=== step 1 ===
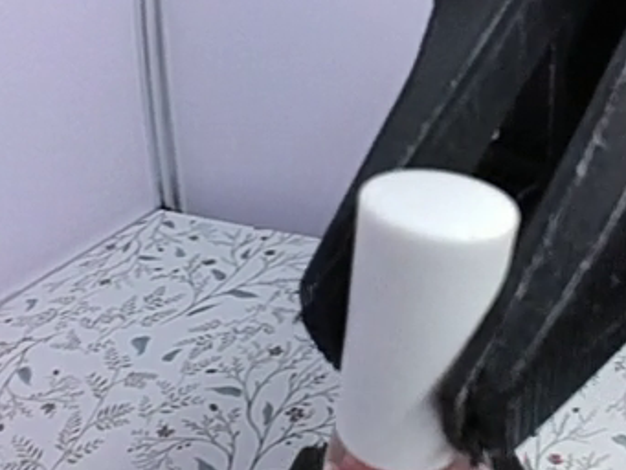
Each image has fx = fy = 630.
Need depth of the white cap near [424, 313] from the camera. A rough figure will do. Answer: Approximately 6 centimeters
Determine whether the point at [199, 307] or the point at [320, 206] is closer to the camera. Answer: The point at [199, 307]
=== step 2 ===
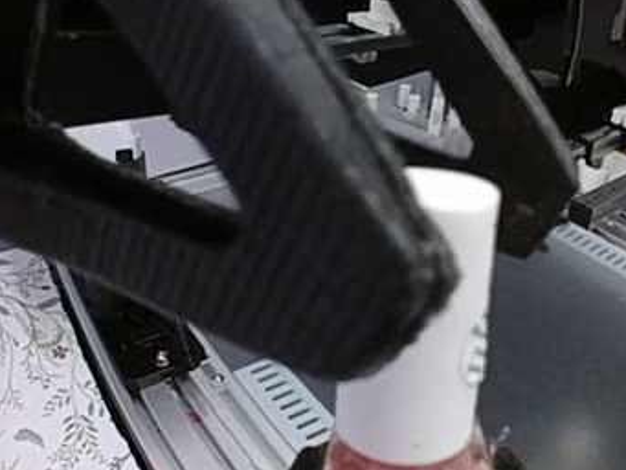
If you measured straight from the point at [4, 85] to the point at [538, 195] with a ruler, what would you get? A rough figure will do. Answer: Approximately 7 centimeters
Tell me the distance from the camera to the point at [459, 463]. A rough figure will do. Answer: Approximately 7 centimeters
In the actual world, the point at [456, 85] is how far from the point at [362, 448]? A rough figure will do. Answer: Approximately 5 centimeters
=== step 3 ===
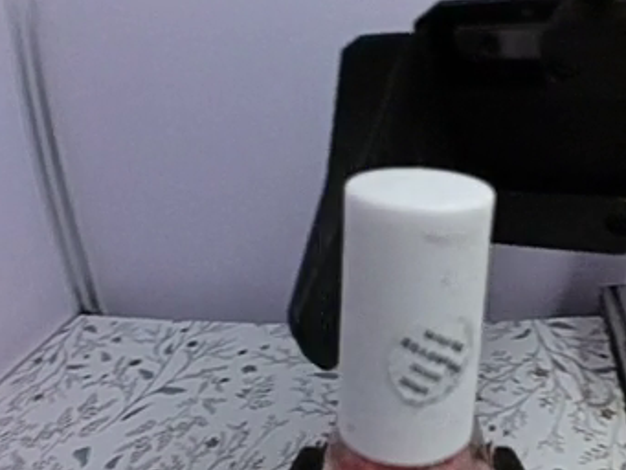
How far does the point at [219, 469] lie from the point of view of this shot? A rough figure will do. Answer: Approximately 54 centimeters
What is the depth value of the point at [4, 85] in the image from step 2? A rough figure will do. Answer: Approximately 7 centimeters
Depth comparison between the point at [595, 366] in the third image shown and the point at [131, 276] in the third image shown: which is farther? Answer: The point at [131, 276] in the third image shown
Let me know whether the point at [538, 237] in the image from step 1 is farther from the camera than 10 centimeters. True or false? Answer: False
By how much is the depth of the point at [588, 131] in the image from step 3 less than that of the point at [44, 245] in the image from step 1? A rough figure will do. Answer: 60 centimeters
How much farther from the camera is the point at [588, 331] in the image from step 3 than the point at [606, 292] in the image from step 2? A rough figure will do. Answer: 9 centimeters
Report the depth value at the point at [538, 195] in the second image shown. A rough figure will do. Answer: Approximately 8 centimeters
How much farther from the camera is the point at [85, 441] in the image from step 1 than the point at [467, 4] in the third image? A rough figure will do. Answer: 31 centimeters
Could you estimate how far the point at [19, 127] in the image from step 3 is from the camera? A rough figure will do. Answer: Approximately 80 centimeters
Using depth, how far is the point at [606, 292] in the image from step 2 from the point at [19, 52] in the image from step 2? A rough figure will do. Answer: Approximately 58 centimeters
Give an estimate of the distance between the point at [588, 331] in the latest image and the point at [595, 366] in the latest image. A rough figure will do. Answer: Approximately 7 centimeters
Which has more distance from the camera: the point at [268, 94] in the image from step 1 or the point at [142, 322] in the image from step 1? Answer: The point at [268, 94] in the image from step 1
